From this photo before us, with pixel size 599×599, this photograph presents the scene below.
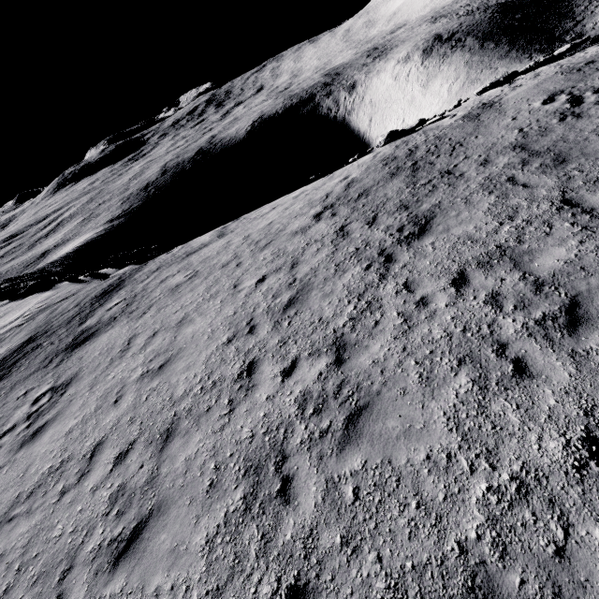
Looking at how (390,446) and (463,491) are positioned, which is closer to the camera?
(463,491)

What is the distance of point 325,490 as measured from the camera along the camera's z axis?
14.6ft

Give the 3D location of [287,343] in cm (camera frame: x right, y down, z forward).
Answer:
(-28, 103, 712)

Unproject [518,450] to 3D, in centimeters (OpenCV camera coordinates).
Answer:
(286, 197, 390)

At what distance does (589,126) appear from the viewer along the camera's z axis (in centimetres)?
886

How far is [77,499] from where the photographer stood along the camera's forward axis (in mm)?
6164

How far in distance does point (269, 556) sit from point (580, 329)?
5749 millimetres

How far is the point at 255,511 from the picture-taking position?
4.62m

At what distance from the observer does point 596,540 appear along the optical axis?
3100 millimetres

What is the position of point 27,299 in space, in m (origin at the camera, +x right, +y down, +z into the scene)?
(-19.55, -0.03, 21.53)

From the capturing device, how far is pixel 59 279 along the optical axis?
969 inches

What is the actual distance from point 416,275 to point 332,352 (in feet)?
9.03

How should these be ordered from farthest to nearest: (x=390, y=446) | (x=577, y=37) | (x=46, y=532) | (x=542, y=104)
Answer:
(x=577, y=37)
(x=542, y=104)
(x=46, y=532)
(x=390, y=446)

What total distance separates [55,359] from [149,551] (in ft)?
32.4

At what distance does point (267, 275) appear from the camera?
9.91m

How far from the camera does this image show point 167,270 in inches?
555

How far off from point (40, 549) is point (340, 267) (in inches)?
345

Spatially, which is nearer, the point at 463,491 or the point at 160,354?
the point at 463,491

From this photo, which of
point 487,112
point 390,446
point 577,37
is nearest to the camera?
point 390,446

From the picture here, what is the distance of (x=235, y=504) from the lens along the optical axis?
482 centimetres

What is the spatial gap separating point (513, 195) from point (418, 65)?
78027 millimetres

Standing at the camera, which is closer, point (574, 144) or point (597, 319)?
point (597, 319)

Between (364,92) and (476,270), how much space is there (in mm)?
86839
